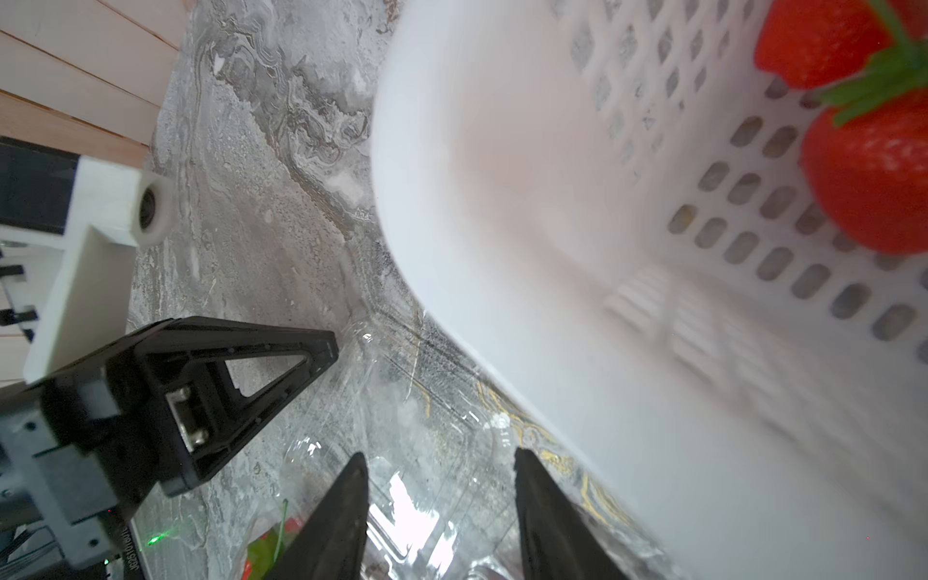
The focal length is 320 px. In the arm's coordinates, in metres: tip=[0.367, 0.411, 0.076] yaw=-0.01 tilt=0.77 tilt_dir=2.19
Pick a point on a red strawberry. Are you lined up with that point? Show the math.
Red strawberry: at (819, 37)
Going straight down, the gripper lands at: (447, 470)
Gap right in the picture ≈ 0.100 m
Gap up in the picture ≈ 0.115 m
Picture right, in the arm's axes = (cos(yaw), sin(yaw)) = (cos(-0.01), sin(-0.01)) = (1.000, -0.010)
Picture up, in the arm's axes = (-sin(yaw), cos(yaw)) = (0.010, 1.000)
Move = gap right × picture right + gap up × picture up = 0.100 × (1.000, -0.010) + 0.115 × (0.010, 1.000) = (0.101, 0.114) m
Goal = tip + move = (0.367, 0.411) + (0.101, 0.114) = (0.468, 0.525) m
Length of the move = √(0.101² + 0.114²) = 0.152 m
Lined up (within 0.02 m)? 0.152 ≥ 0.02, so no
